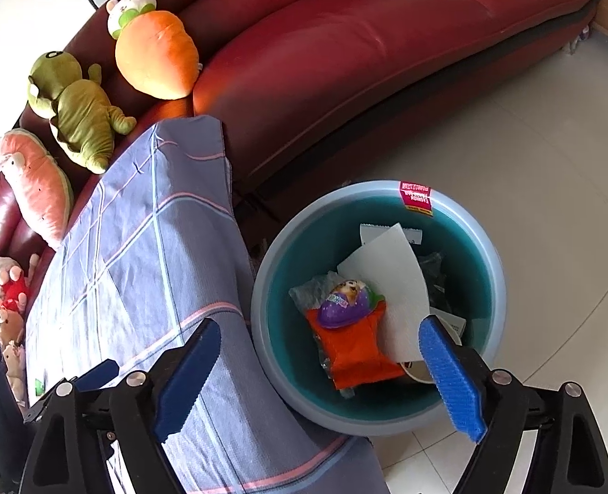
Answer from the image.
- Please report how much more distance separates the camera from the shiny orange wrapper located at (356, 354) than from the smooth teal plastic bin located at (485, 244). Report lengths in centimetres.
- 3.8cm
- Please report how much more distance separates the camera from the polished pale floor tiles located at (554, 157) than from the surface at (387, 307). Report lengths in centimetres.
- 27.2cm
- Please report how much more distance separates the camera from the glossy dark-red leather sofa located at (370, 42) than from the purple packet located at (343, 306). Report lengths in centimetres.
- 14.1cm
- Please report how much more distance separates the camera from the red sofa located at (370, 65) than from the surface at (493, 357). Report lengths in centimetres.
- 25.5cm
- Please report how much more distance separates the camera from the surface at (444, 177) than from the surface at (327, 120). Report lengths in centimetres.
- 20.0cm
